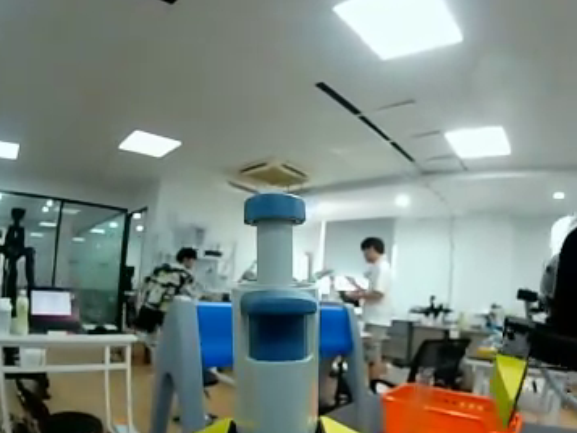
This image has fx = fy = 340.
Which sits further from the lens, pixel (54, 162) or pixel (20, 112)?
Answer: Of pixel (20, 112) and pixel (54, 162), the more remote from the camera is pixel (54, 162).
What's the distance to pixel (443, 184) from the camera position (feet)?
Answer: From the viewpoint of this photo, pixel (443, 184) is 13.3 feet away.
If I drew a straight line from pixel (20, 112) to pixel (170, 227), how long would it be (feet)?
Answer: Between pixel (20, 112) and pixel (170, 227), the distance is 9.1 feet.
